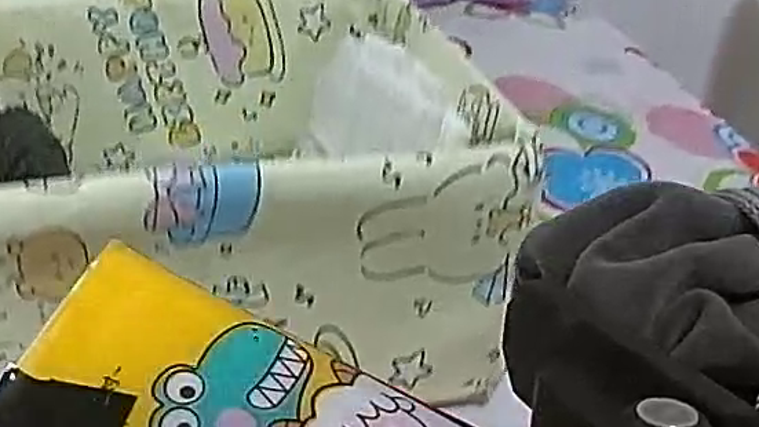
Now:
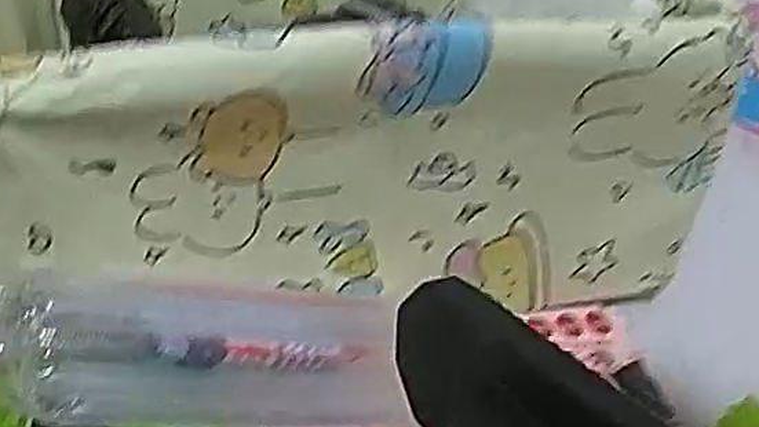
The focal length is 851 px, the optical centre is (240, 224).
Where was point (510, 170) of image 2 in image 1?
[303, 289]
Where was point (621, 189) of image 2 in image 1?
[423, 304]
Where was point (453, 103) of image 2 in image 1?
[236, 234]
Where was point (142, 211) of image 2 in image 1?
out of view
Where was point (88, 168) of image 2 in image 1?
out of view
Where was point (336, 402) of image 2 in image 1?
out of view
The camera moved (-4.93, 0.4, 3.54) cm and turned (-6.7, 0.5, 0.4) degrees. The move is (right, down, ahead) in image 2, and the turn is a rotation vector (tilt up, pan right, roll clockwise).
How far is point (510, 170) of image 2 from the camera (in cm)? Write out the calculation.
In image 1: (303, 289)
Lens distortion: too large to triangulate
Depth ≈ 19.5 cm
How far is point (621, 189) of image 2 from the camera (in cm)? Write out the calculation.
In image 1: (423, 304)
Lens distortion: too large to triangulate
Depth ≈ 20.7 cm
